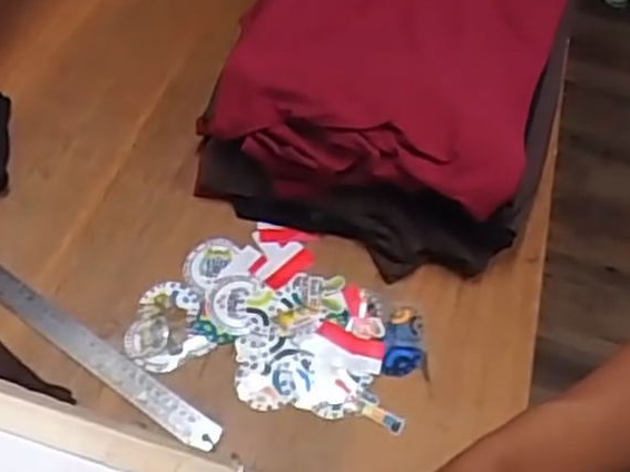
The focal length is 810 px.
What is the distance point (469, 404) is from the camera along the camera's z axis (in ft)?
2.577

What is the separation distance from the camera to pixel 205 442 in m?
0.743

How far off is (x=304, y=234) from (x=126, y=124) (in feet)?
0.797

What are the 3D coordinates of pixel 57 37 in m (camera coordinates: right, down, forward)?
(-0.312, -0.242, 0.981)

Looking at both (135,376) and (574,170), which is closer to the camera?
(135,376)

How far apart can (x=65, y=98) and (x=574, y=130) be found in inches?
55.75

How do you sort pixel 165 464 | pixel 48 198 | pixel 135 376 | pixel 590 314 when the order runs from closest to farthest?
pixel 165 464, pixel 135 376, pixel 48 198, pixel 590 314

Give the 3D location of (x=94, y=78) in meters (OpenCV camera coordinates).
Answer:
(-0.260, -0.188, 0.958)

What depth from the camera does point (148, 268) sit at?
832mm

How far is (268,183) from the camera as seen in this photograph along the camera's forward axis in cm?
85.3

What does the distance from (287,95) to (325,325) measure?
230mm

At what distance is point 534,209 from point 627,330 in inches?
37.18

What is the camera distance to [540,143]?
0.916 meters

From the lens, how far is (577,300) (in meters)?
1.749

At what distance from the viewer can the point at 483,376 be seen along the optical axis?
80.2 cm

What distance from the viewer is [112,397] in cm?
75.4

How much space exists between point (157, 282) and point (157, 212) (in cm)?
8.4

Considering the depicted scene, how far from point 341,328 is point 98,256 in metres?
0.255

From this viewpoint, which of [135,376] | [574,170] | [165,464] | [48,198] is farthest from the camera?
[574,170]

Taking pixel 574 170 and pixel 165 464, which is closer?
pixel 165 464

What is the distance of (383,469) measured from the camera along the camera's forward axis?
74.3cm

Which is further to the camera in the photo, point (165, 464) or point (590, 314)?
point (590, 314)

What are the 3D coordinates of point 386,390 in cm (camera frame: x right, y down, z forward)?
(6.9, 14.4, 78.3)
